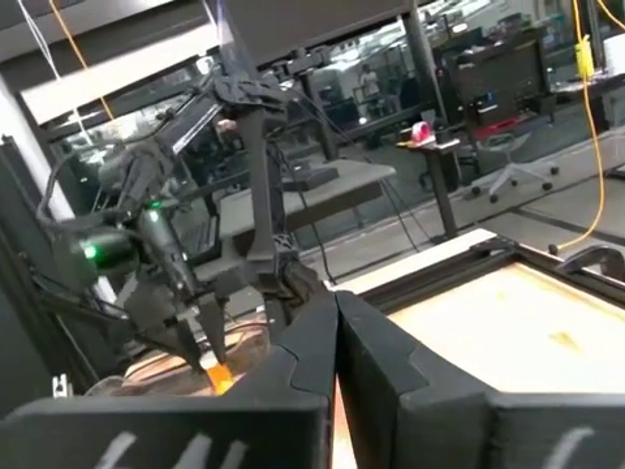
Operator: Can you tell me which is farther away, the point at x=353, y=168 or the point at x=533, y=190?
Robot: The point at x=533, y=190
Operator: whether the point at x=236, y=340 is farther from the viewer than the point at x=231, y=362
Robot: Yes
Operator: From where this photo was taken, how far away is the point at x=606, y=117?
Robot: 3.95 meters
